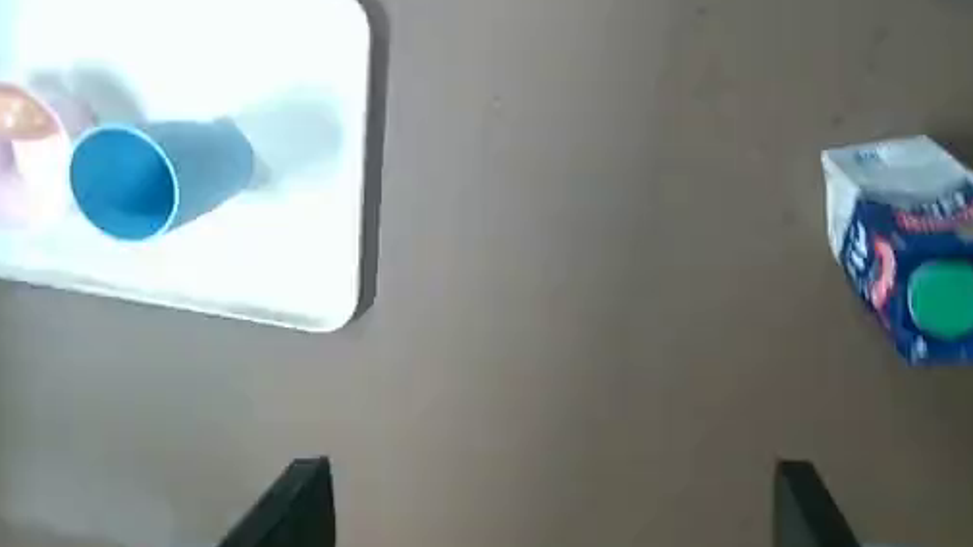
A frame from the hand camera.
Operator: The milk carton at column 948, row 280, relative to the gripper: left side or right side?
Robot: Right
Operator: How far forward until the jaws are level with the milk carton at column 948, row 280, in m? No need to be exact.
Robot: Approximately 0.18 meters
